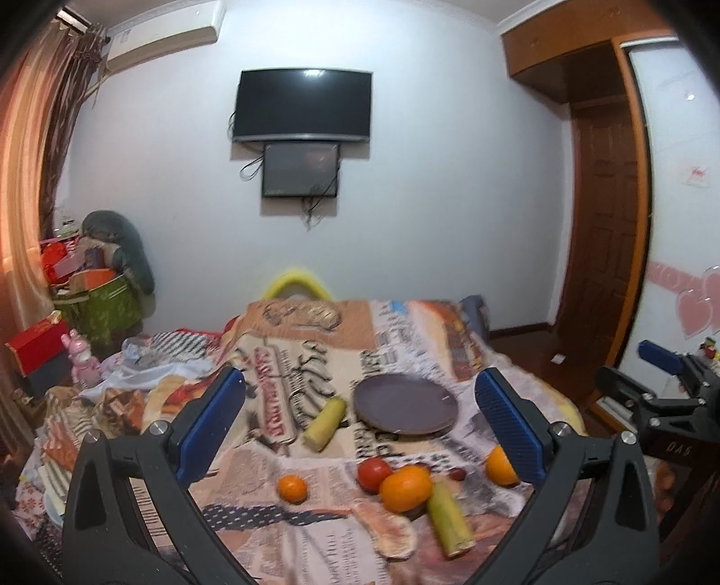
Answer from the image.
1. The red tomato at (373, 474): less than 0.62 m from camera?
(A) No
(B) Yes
(B) Yes
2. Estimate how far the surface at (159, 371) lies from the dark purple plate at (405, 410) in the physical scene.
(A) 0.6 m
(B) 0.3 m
(A) 0.6 m
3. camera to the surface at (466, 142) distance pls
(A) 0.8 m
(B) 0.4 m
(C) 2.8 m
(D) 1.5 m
(D) 1.5 m
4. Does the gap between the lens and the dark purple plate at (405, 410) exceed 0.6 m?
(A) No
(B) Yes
(A) No
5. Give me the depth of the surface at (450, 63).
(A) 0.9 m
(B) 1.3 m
(B) 1.3 m
